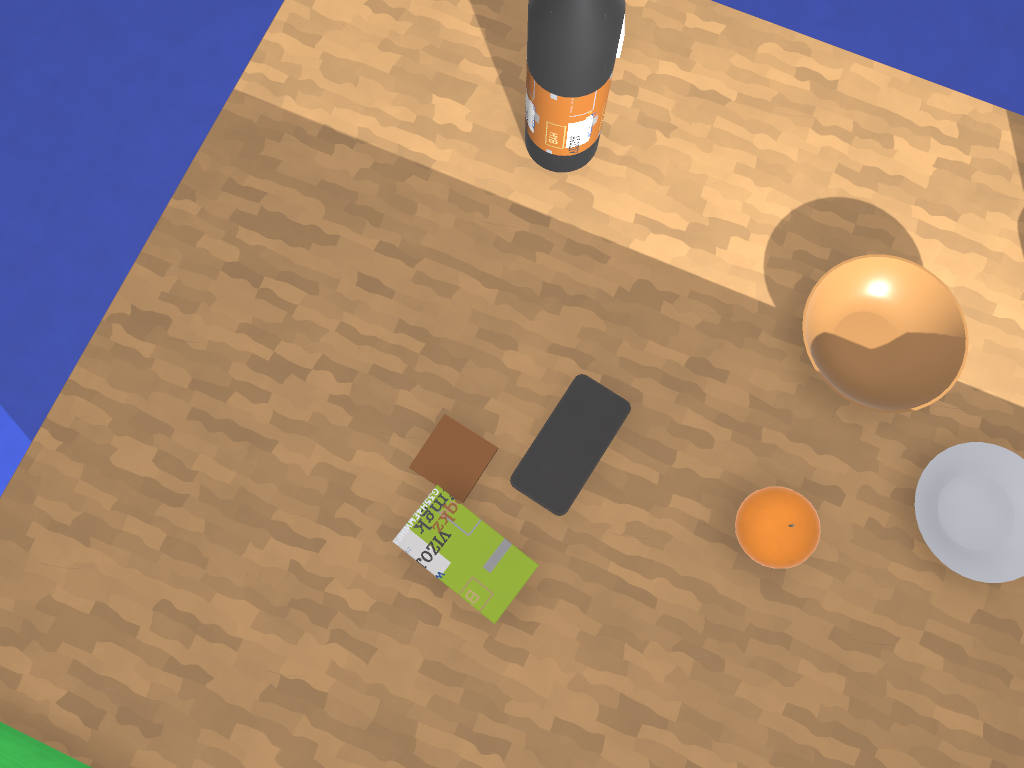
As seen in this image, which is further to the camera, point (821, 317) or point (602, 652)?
point (821, 317)

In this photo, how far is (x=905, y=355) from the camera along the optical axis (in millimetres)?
872

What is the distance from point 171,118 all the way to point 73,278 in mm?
423

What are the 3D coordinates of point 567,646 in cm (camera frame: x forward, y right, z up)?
(81.2, 5.7, -27.1)

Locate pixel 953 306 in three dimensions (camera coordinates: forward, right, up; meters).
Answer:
(0.841, 0.473, 0.083)

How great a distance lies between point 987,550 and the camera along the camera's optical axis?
32.58 inches

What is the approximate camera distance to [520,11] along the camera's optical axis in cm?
97.3

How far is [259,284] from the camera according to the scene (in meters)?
0.898

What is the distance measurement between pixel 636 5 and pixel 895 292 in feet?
1.538

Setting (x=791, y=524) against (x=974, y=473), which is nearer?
(x=791, y=524)

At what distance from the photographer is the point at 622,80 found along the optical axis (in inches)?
37.49

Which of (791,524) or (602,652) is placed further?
(602,652)

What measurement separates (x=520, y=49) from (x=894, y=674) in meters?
0.819

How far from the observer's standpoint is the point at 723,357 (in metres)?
0.878

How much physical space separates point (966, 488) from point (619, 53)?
2.078 ft

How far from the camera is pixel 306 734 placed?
79.4cm

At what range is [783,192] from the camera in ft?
3.019
